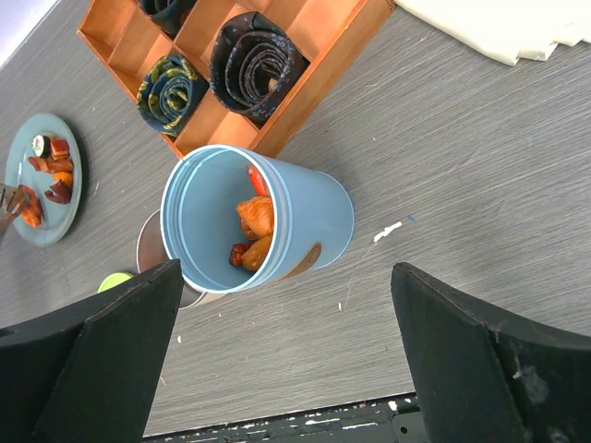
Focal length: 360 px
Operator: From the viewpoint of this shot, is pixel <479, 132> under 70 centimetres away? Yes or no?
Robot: yes
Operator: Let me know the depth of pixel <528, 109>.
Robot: about 29.6 centimetres
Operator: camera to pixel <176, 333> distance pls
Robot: about 48.2 centimetres
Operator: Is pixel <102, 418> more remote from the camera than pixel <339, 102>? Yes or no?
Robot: no
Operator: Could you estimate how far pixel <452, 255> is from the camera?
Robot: about 32.4 centimetres
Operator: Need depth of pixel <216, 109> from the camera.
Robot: about 41.7 centimetres
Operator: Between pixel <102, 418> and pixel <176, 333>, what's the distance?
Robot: about 41.7 centimetres
